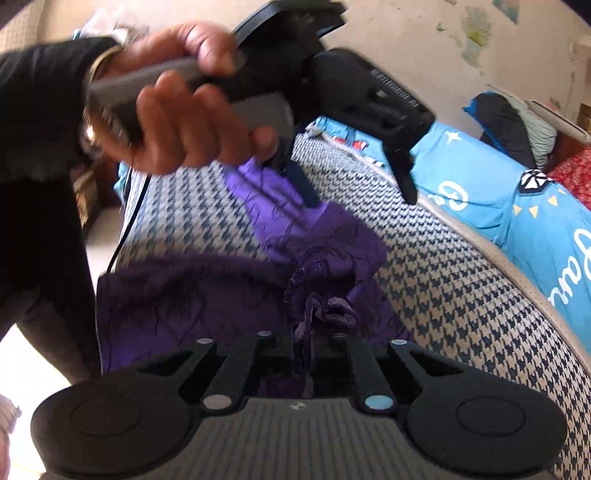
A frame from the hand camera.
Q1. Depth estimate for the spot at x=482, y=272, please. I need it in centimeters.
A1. 33.7 centimeters

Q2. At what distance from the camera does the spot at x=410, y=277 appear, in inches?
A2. 12.1 inches

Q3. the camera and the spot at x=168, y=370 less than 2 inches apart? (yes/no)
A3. no

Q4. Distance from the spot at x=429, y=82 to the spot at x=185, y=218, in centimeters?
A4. 156.5 centimeters

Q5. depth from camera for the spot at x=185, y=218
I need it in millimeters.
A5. 316 millimeters

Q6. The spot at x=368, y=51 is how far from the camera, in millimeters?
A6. 1073 millimeters

